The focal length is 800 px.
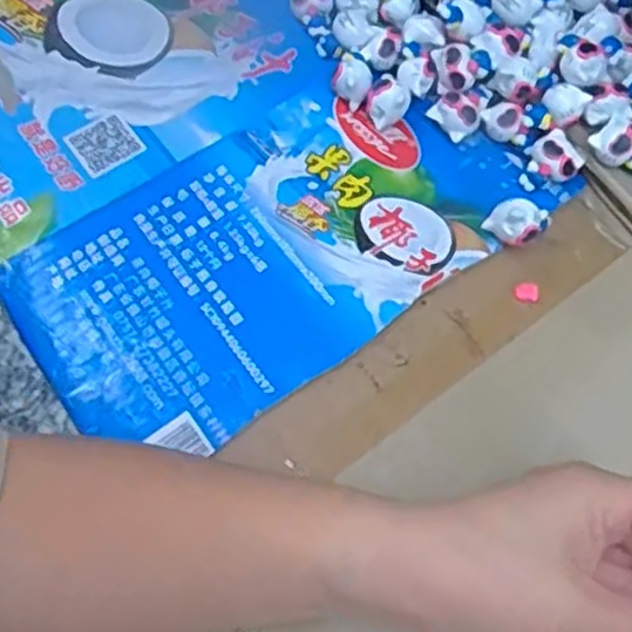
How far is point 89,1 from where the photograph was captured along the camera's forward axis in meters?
0.488

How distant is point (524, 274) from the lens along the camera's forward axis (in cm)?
41.4

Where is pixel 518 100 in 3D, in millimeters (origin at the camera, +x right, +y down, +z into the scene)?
(110, -118, 432)

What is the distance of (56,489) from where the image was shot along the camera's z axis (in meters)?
0.317

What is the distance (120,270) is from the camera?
407 millimetres

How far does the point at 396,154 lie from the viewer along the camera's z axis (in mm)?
445

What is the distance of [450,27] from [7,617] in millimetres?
363

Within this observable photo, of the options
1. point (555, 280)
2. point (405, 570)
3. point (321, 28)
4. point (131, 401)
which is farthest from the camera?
point (321, 28)

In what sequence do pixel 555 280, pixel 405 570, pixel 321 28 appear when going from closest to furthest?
pixel 405 570, pixel 555 280, pixel 321 28

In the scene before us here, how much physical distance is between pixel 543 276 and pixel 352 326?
0.103 metres

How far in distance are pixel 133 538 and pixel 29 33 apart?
0.322 metres

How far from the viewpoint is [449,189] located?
434 mm

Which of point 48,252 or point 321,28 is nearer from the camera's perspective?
point 48,252

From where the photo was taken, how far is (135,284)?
40.5 centimetres

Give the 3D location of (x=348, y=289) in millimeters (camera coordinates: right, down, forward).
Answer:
(16, -14, 407)

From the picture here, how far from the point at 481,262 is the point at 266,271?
111mm

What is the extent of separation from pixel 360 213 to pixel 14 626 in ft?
0.815

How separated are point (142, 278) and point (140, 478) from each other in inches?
4.47

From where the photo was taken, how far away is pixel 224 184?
1.411 ft

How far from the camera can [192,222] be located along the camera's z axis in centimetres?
42.0

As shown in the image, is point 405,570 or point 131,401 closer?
point 405,570

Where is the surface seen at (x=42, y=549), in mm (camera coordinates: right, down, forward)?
(-103, 87, 307)

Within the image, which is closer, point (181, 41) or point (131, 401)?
point (131, 401)
